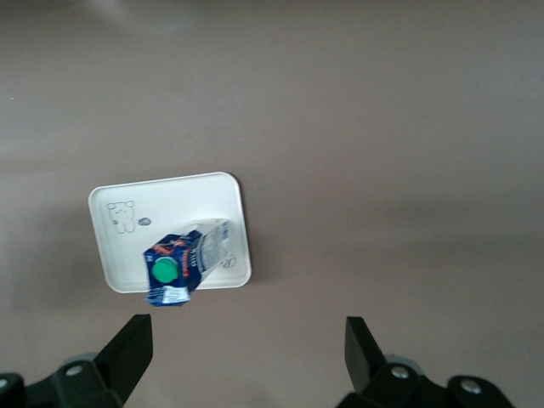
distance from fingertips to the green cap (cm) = 31
